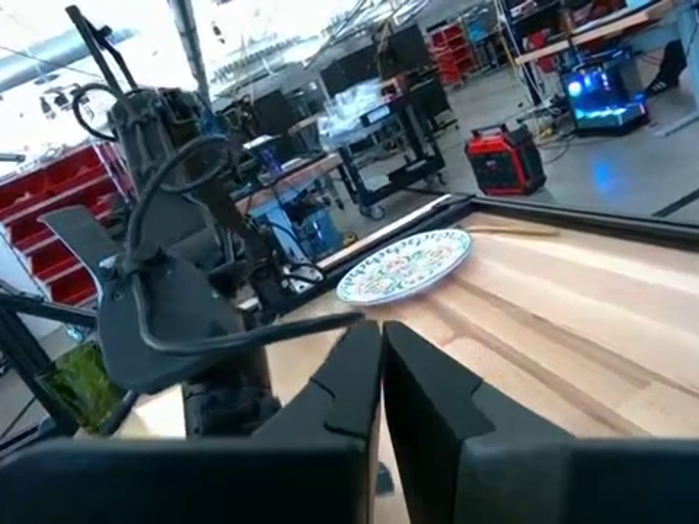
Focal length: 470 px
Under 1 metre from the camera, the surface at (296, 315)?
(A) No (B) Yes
B

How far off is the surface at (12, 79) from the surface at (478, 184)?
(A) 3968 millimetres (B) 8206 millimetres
A

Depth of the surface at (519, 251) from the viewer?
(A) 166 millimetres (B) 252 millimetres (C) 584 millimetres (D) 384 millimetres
C

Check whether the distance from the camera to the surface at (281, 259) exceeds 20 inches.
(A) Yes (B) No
A

